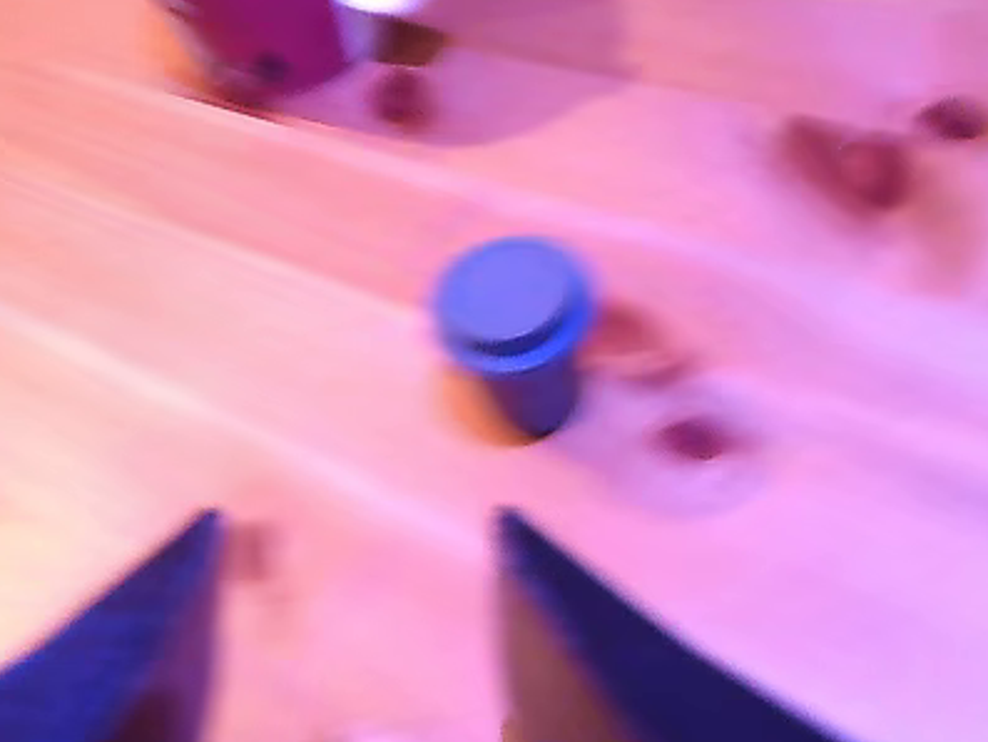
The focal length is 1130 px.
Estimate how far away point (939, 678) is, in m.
0.215
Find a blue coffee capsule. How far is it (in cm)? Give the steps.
Location: (513, 302)
Edges: (463, 254), (578, 381)
Span in the image = √((578 − 463)² + (381 − 254)²) = 171 px
True span ≈ 3.9 cm
Depth = focal length × true span / span in the image = 1130 × 3.9 / 171 = 25.8 cm
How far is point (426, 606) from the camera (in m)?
0.251
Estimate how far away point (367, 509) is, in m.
0.270
